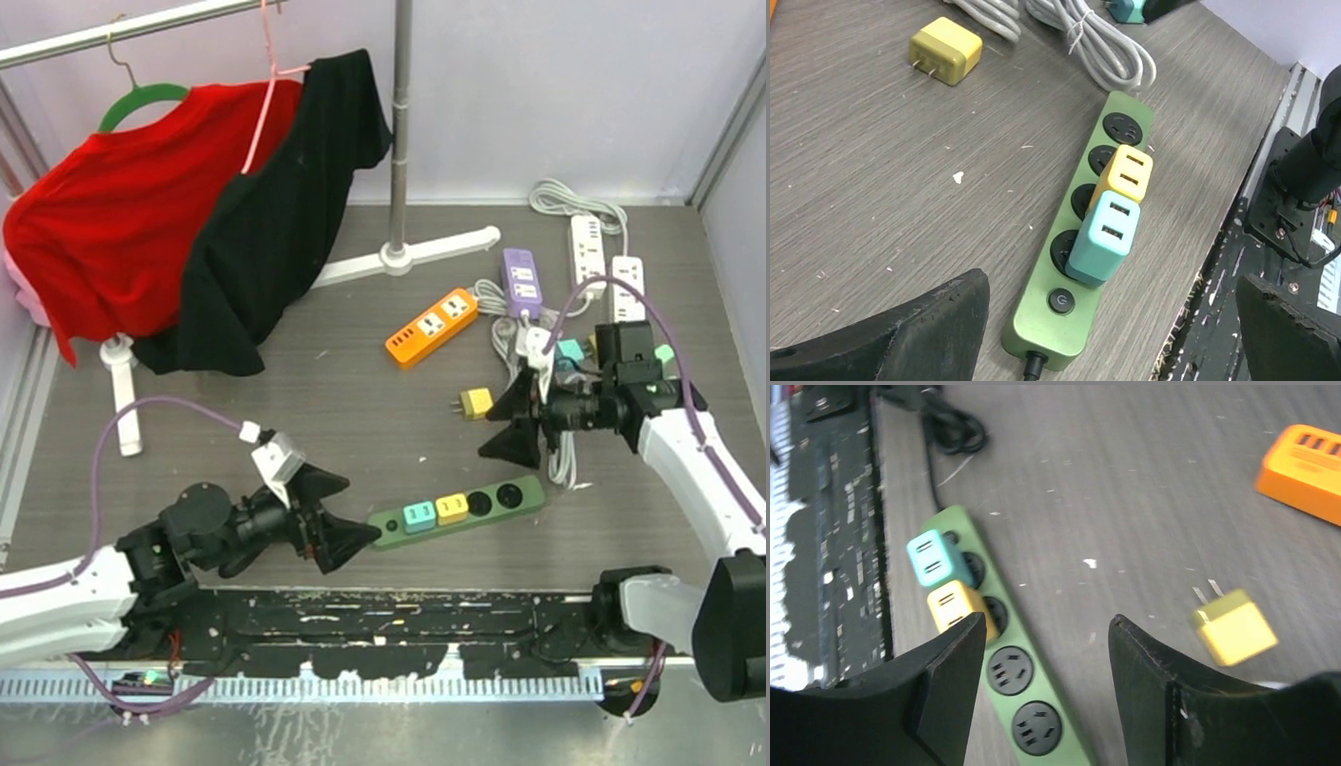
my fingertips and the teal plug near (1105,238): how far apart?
7.5 cm.

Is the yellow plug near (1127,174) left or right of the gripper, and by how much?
0.8 cm right.

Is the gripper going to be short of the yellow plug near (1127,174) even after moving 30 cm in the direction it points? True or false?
False.

